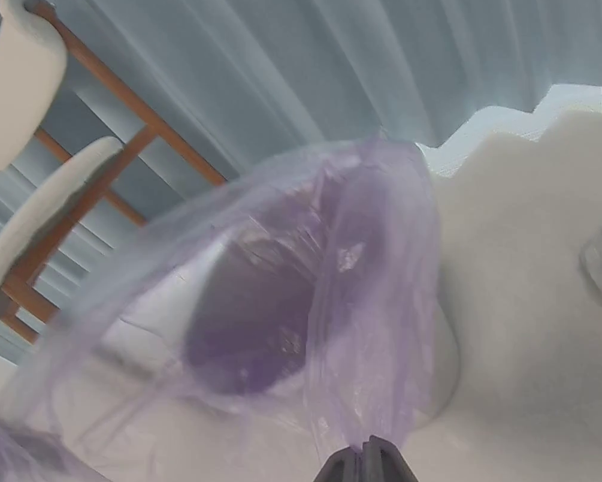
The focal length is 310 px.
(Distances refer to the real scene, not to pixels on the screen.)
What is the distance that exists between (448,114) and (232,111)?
443 mm

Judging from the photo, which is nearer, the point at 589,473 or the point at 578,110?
the point at 589,473

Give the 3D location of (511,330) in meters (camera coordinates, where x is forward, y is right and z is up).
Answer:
(0.307, 0.249, -0.102)

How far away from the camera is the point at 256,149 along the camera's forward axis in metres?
0.701

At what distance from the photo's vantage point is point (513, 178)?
1.518 feet

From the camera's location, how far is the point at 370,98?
0.641 meters

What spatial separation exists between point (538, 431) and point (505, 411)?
4.2 centimetres

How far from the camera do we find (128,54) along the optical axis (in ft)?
1.831

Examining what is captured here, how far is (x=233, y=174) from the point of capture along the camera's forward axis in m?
0.738

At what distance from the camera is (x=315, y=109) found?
60.3 centimetres

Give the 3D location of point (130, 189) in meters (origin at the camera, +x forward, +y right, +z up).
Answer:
(0.821, -0.460, 0.147)

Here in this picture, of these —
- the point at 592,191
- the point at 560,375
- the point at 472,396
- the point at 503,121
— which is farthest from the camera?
the point at 503,121

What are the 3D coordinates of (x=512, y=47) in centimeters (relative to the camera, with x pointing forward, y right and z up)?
(44.0, 35.4, 36.6)

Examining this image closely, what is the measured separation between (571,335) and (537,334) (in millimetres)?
41

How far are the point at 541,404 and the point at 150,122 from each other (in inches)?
29.40

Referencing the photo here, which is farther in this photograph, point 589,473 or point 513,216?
point 513,216

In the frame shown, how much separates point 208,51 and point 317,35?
0.220m

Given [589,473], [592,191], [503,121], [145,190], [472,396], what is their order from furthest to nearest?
[145,190]
[503,121]
[592,191]
[472,396]
[589,473]

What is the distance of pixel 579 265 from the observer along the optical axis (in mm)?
293

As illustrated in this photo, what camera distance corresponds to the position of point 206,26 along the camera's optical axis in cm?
57.8

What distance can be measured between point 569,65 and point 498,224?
0.409 metres

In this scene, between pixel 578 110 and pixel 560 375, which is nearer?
pixel 560 375

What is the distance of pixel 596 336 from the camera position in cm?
23.0
